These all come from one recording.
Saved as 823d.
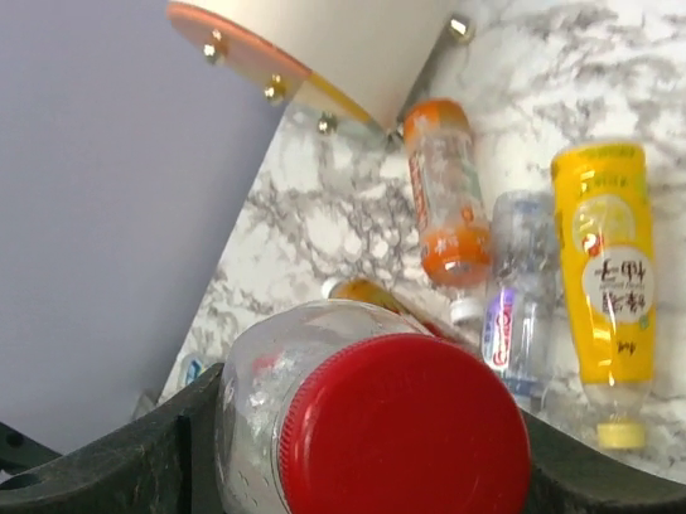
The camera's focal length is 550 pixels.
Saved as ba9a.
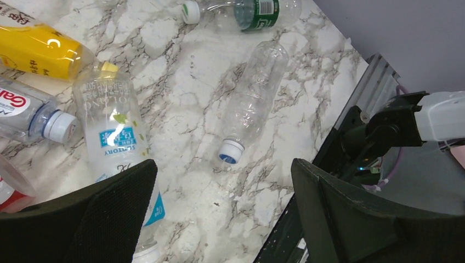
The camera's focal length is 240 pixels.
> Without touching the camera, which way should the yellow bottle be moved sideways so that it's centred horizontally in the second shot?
right
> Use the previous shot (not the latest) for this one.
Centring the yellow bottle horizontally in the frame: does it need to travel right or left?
left
